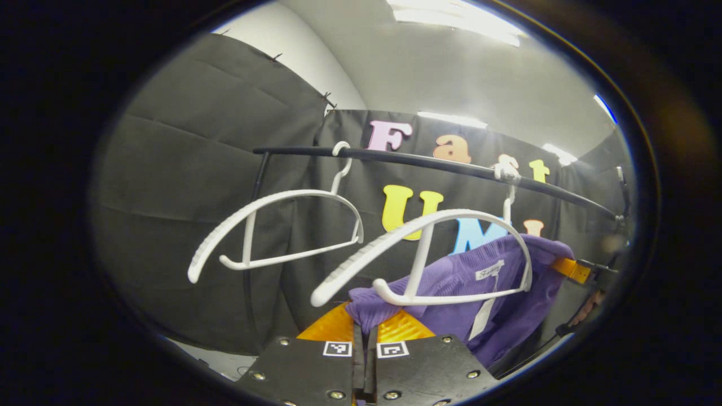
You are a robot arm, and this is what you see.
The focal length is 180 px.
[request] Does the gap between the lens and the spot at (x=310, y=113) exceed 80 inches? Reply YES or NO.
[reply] NO
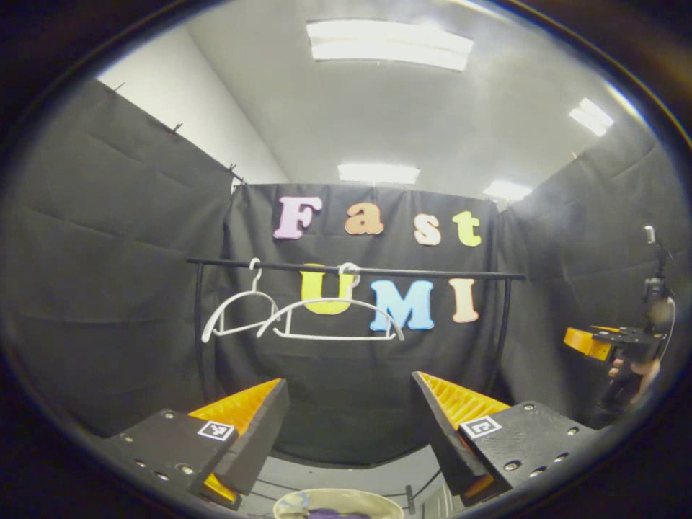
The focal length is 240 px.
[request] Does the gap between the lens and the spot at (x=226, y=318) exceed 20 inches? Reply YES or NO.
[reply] YES
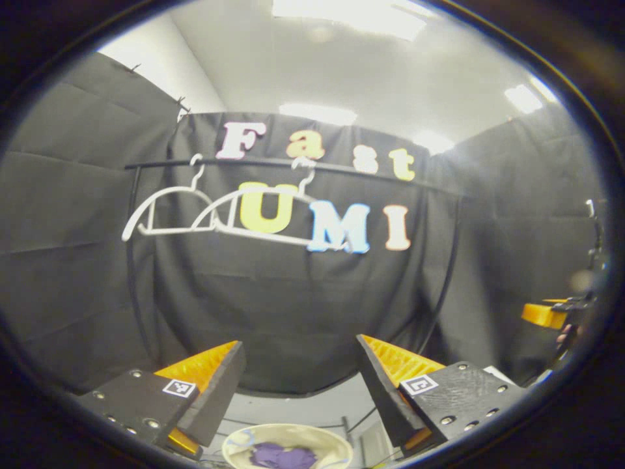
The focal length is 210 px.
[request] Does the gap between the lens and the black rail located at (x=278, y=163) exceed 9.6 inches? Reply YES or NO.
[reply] YES
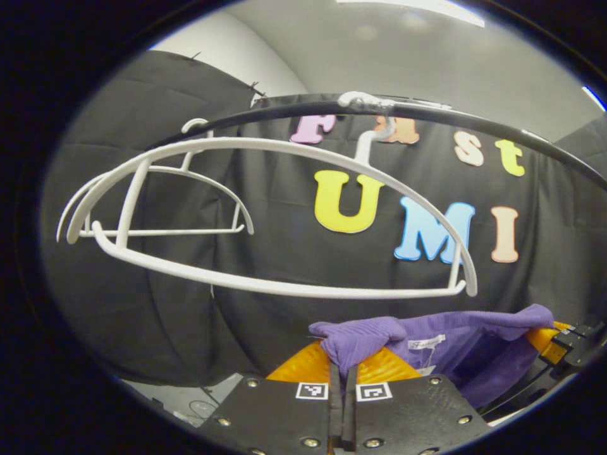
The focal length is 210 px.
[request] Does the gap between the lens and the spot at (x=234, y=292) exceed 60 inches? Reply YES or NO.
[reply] NO
